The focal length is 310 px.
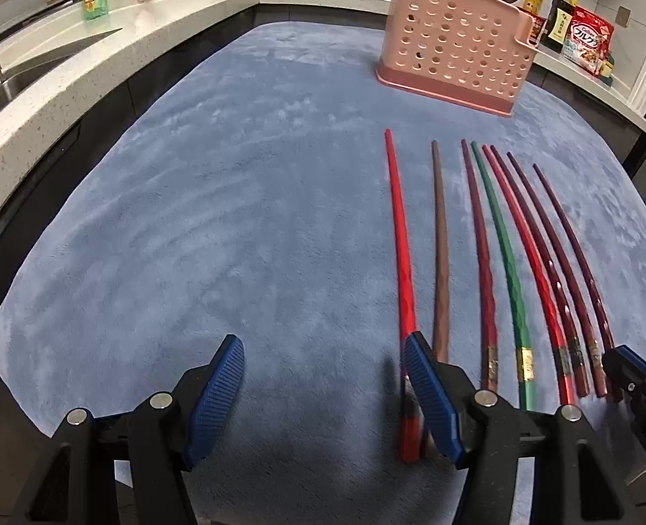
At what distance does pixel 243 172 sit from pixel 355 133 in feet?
0.334

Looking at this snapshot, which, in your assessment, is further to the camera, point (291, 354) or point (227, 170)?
point (227, 170)

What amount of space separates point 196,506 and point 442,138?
0.318 meters

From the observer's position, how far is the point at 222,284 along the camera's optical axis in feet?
0.512

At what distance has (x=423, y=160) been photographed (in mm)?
233

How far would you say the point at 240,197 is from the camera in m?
0.190

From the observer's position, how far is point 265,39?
1.288 ft

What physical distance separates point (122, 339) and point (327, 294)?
110 mm

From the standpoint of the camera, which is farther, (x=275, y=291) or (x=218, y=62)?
(x=218, y=62)

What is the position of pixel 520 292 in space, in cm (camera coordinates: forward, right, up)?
(17.1, 12.6, -2.0)

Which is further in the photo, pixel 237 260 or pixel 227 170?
pixel 227 170

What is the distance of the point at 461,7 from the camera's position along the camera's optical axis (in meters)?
0.219

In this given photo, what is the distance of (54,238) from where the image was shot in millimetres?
159

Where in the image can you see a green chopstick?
[504,256]

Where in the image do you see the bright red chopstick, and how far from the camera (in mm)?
[399,250], 177 mm

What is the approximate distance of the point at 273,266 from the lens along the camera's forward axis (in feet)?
0.540

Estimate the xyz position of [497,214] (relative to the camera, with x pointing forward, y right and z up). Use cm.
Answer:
(20.4, 12.9, 3.5)

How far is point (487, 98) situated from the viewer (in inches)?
12.12

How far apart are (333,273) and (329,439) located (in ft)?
0.276
